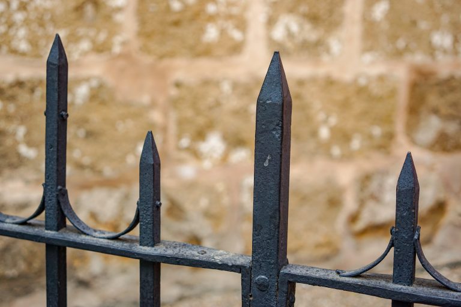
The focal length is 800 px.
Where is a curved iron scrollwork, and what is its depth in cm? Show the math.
Location: (85, 226)
Edge pixels: (59, 204), (126, 233)
Size in the image = √((126 − 59)² + (233 − 204)²) = 73 px
Physical size ≈ 6.8 cm
Depth = focal length × physical size / size in the image = 800 × 6.8 / 73 = 74.5 cm
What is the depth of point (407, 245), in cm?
65.1
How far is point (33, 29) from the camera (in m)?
1.06
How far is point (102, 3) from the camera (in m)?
1.09
